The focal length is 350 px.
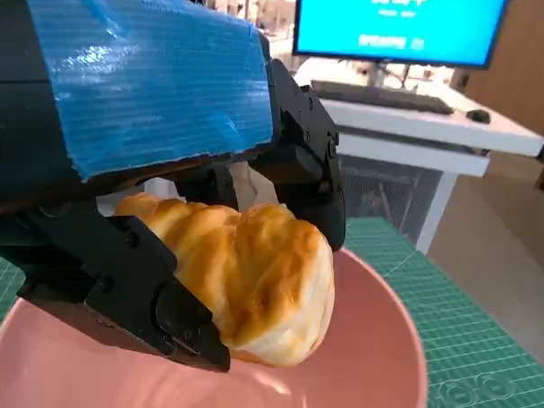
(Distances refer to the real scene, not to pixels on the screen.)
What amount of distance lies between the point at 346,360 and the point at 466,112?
1.12 metres

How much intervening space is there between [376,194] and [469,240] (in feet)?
3.10

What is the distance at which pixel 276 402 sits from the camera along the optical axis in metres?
0.23

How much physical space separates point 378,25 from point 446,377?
3.380ft

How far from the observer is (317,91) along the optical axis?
1048 mm

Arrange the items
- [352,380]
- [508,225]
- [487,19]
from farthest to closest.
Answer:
[508,225]
[487,19]
[352,380]

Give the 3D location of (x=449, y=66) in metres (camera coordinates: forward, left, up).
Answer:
(1.049, -0.533, 0.412)

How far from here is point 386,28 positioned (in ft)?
3.40

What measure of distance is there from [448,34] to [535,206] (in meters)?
2.02

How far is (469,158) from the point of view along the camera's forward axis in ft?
3.12

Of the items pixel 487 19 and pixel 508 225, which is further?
pixel 508 225

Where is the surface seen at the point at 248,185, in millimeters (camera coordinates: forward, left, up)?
(2018, 136, 104)

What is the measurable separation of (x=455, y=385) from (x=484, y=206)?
2.45 m

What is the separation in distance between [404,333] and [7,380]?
0.590 ft

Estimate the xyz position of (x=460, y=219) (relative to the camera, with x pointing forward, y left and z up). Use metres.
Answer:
(2.135, -1.154, -0.096)

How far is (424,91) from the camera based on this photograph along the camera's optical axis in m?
1.28

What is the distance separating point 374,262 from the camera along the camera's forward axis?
397 mm

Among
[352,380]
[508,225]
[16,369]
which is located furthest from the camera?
[508,225]

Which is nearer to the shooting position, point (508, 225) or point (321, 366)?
point (321, 366)

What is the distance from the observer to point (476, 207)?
231.6cm

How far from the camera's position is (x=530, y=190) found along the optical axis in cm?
271.2

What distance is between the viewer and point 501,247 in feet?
6.22

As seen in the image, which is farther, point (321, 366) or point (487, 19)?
point (487, 19)
